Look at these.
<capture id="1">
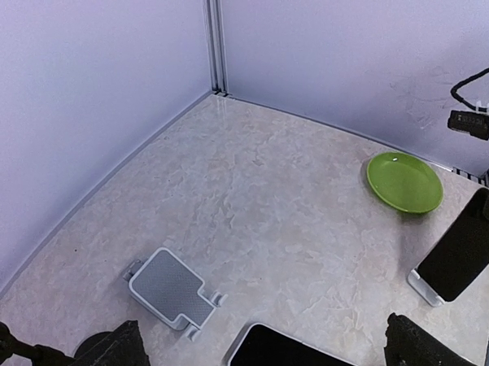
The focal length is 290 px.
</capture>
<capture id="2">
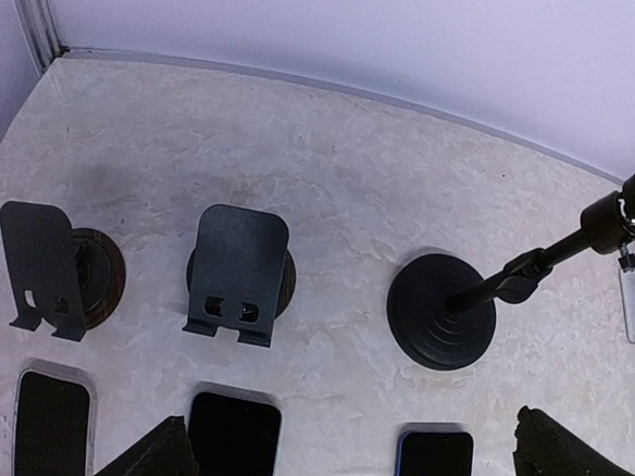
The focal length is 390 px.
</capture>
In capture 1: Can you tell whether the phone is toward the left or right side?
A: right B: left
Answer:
A
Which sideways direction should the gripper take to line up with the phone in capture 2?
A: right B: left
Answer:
A
